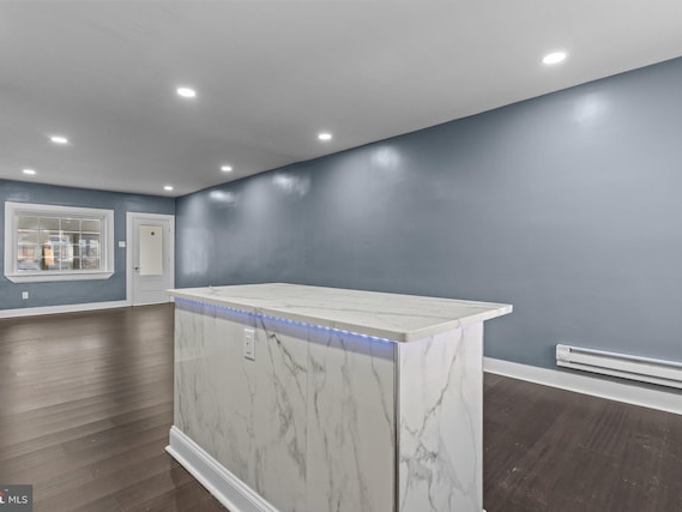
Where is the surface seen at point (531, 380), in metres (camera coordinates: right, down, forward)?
(1.75, 1.15, 3.25)

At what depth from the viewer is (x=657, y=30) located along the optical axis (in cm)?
227

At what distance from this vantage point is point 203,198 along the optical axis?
7448 millimetres

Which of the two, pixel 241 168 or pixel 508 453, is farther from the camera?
pixel 241 168

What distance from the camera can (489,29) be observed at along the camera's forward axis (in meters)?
2.21

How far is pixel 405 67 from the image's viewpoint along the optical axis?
2.65m

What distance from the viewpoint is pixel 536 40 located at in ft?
7.61

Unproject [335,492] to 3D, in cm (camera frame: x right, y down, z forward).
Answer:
(-2, 85, 126)

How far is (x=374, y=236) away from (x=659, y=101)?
9.05ft

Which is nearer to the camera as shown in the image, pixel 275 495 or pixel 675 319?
pixel 275 495

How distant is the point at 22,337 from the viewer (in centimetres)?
475

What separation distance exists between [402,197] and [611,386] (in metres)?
2.60

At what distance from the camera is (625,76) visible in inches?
110

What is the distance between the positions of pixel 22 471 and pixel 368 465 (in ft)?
6.56

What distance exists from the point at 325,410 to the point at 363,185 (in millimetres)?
3558

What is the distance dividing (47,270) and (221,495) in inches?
288

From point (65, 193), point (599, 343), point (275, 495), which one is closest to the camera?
point (275, 495)

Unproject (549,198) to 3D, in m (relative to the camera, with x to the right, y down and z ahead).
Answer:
(1.85, -0.51, 3.14)

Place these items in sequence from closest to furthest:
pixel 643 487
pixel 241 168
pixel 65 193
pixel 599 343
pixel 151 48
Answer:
pixel 643 487 < pixel 151 48 < pixel 599 343 < pixel 241 168 < pixel 65 193

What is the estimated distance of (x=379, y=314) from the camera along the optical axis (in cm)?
130

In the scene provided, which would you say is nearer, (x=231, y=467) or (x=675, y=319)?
(x=231, y=467)

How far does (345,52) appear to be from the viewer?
243 centimetres

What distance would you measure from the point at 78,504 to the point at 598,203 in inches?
155
